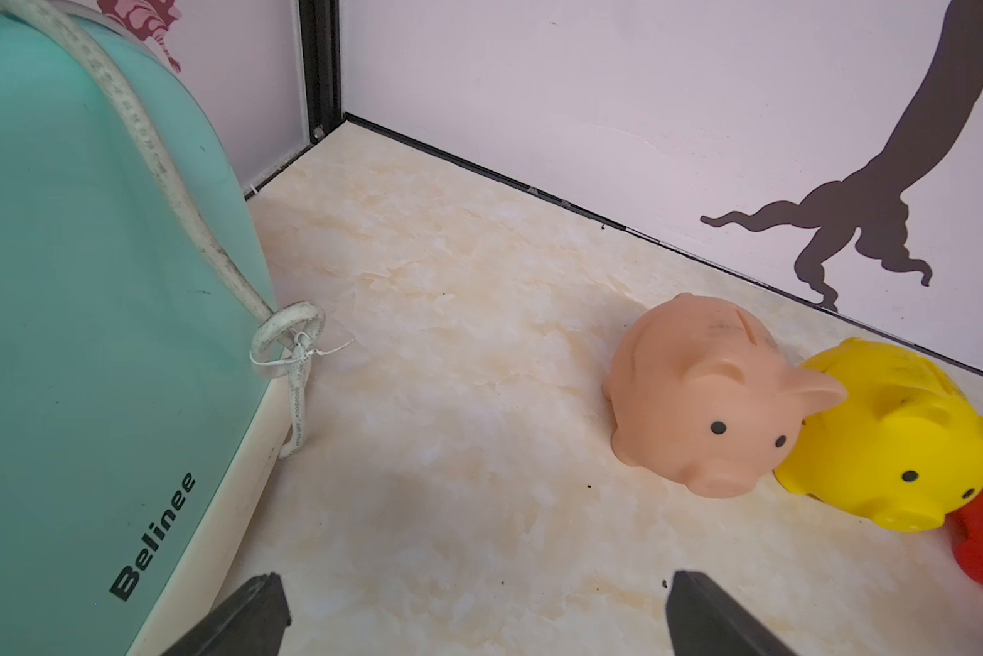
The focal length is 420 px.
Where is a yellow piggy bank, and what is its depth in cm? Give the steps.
Position in the image: (897, 453)
Opposite edges: (880, 525), (940, 369)
Span in pixels = √((940 − 880)² + (525 − 369)²) = 167 px
Actual span ≈ 9.9 cm
Depth = focal length × actual span ÷ span in pixels = 420 × 9.9 ÷ 167 = 24.9 cm
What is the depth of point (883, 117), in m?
0.389
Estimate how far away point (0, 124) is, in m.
0.094
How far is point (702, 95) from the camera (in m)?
0.413
